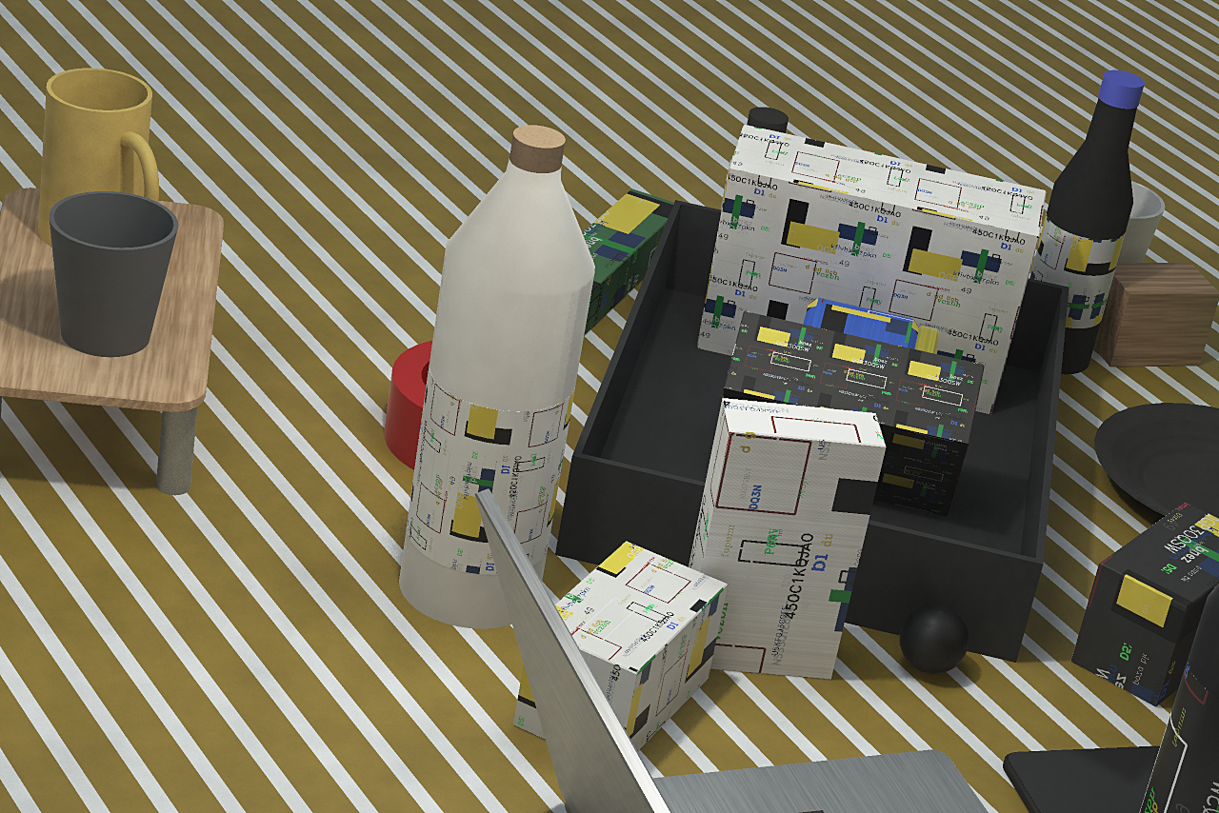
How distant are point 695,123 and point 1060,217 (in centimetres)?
45.0

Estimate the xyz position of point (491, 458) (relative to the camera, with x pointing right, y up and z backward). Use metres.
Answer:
(-0.069, -0.031, -1.641)

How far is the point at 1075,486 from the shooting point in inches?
77.43

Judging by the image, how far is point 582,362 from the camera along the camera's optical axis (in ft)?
6.60

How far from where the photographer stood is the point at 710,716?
5.450 ft

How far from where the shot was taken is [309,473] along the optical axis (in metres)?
1.83

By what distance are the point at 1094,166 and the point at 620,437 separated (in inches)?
16.36

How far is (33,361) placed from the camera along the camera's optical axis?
1742 millimetres

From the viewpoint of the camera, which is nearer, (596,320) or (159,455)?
(159,455)

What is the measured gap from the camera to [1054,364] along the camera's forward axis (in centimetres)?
196.1

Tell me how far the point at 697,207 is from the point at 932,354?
0.30 metres

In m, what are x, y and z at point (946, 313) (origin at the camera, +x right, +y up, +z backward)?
(0.240, 0.066, -1.990)

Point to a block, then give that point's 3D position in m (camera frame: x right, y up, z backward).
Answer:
(1156, 315), at (0.416, 0.069, -2.121)

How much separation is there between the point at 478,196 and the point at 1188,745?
89.5cm

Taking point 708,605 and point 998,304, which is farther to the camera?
point 998,304

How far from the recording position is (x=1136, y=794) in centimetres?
164.5

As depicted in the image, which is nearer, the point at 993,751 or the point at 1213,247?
the point at 993,751

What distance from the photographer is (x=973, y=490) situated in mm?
1934
